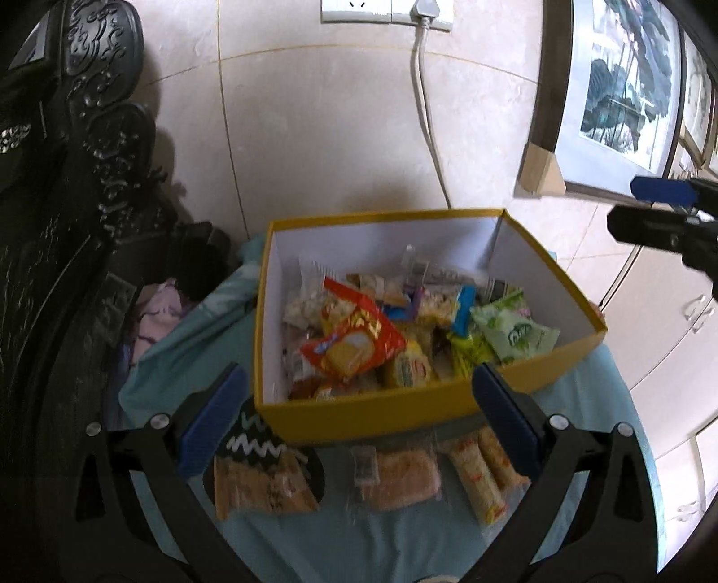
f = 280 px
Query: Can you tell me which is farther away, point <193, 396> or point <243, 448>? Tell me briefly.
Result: Comparing how far point <193, 396> and point <243, 448> are from the camera, the farther is point <243, 448>.
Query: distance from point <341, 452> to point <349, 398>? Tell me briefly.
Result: From point <341, 452> to point <349, 398> it is 12.3 cm.
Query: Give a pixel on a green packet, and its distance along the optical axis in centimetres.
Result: <516, 332>, 25.9 cm
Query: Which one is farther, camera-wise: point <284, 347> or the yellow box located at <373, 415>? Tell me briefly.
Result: Of the two, point <284, 347> and the yellow box located at <373, 415>, the farther is point <284, 347>.
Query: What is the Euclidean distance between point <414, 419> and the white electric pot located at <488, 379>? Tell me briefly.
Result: This photo doesn't show any white electric pot.
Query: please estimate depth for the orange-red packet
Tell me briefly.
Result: In this image, the depth of the orange-red packet is roughly 24.3 cm.
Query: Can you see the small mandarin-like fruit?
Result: no
